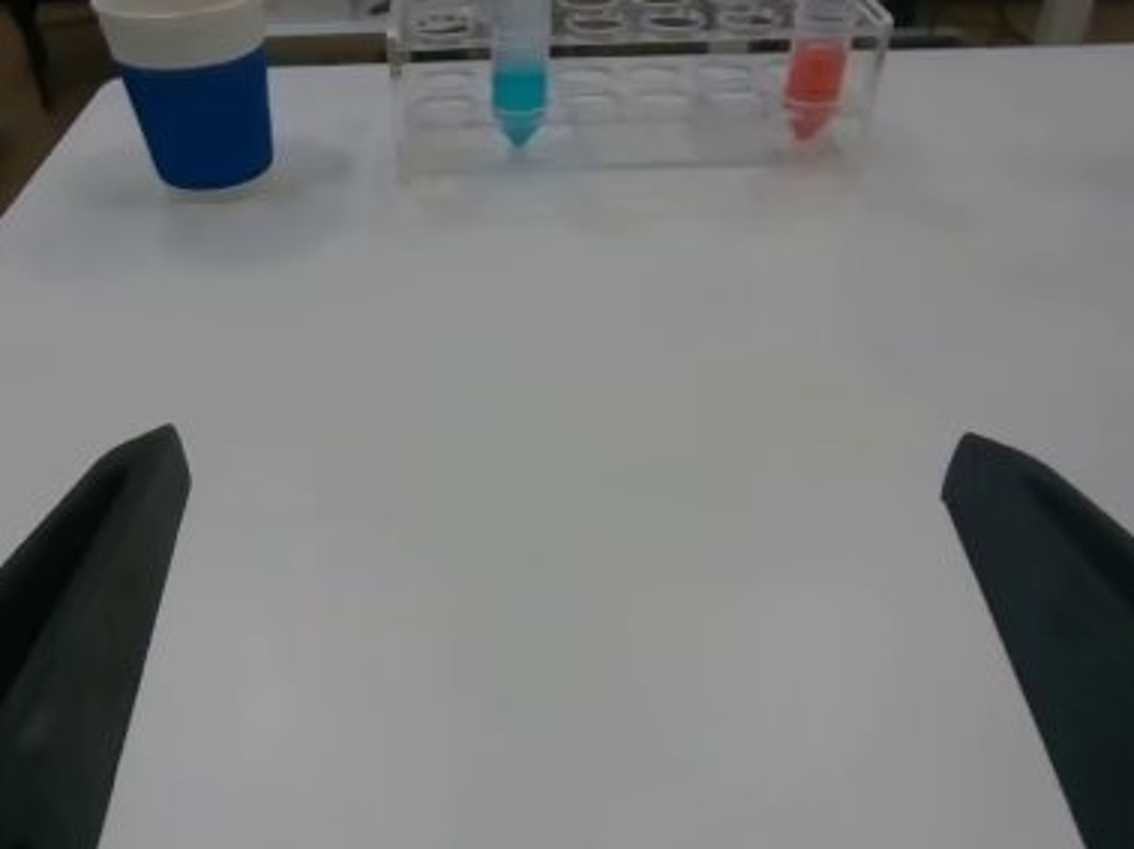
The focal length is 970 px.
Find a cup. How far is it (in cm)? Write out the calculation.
Location: (196, 49)
Edge pixels: (126, 83), (264, 75)
Span in pixels = √((264 - 126)² + (83 - 75)²) = 138 px
Real span ≈ 6.2 cm
Depth = focal length · real span / span in pixels = 970 · 6.2 / 138 = 43.6 cm
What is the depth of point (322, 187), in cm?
49.2
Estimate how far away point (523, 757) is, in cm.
25.4
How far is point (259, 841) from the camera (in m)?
0.238
